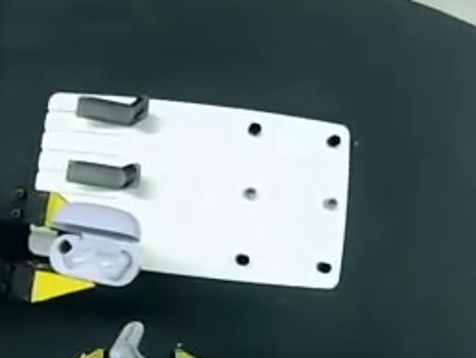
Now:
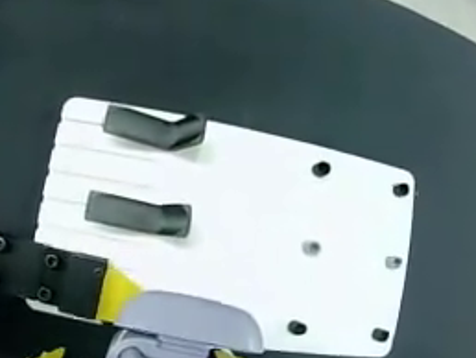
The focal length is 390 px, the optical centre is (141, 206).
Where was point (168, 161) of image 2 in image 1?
[128, 134]
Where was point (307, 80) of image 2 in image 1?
[243, 58]
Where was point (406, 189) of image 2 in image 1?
[339, 140]
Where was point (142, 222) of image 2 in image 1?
[109, 180]
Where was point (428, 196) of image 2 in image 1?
[369, 147]
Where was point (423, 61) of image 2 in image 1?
[360, 28]
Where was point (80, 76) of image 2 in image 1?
[63, 75]
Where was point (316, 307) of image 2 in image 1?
[257, 242]
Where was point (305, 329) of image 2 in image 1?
[248, 260]
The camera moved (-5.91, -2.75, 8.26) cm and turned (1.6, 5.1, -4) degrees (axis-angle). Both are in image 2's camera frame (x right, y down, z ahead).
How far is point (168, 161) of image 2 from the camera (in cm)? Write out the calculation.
In image 1: (128, 134)
Lens distortion: small
Without the rotation = (128, 134) rotated by (-1.6, -5.1, 4) degrees = (98, 143)
Disparity in x = 98 - 168 = -70 px
Pixels from centre = 98 - 141 = -43 px
Depth = (focal length * move right - pixels from centre * move ahead) / disparity = (390 * (-5.91) - (-43) * 8.26) / (-70) = (-2304.9 - (-355.18)) / (-70) = -1949.72 / (-70) = 27.9 cm
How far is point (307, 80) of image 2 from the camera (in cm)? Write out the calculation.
In image 1: (243, 58)
Lens distortion: too large to triangulate
Depth by eye: about 29.4 cm
